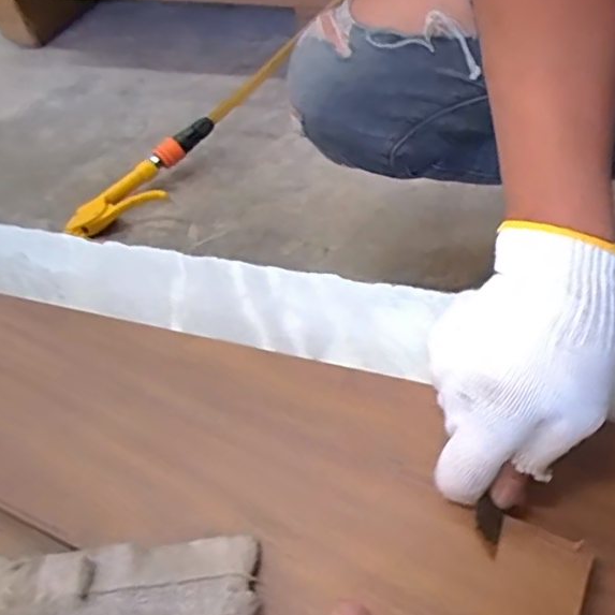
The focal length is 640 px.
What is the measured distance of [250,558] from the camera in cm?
31.2

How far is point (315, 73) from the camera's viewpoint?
472 millimetres

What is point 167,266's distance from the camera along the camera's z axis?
19.80 inches

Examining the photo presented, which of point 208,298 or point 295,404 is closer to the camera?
point 295,404

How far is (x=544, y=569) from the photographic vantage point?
29.3 cm

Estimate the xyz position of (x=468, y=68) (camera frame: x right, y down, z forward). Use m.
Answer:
(0.110, -0.164, 0.426)

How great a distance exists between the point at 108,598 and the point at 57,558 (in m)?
0.034

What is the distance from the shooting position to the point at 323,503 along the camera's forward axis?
33.3cm

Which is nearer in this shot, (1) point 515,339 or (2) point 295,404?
(1) point 515,339

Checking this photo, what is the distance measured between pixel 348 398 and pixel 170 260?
19.6 cm

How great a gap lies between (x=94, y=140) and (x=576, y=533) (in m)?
0.733

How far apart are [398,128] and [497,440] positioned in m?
0.248

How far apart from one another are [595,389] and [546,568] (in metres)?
0.086

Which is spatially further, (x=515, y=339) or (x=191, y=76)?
(x=191, y=76)

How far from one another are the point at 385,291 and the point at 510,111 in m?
0.171

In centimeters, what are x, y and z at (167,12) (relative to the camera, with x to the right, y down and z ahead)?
(-20.8, -44.8, 99.0)

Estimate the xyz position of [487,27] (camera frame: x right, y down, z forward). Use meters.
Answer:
(0.096, -0.150, 0.330)

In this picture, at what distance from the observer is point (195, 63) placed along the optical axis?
0.925 m

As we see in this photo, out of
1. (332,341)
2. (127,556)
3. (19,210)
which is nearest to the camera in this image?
(127,556)

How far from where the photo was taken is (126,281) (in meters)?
0.499

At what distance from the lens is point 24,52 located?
3.203 ft

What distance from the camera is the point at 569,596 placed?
283 mm

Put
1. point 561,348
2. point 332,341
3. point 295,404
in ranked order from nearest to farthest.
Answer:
1. point 561,348
2. point 295,404
3. point 332,341
